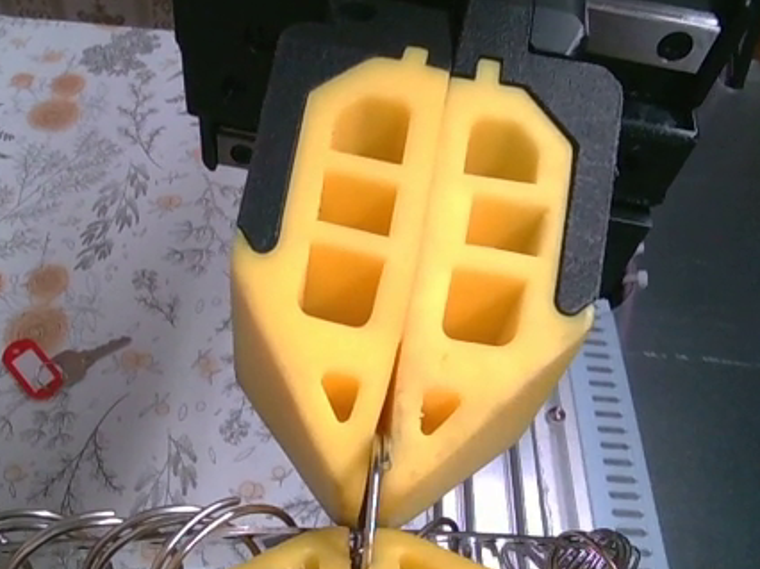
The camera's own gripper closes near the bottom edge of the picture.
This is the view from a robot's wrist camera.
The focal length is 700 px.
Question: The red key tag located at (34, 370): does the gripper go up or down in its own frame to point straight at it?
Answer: down

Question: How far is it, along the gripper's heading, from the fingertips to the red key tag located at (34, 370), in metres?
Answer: approximately 0.299 m

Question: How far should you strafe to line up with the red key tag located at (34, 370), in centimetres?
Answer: left: 19.4 cm

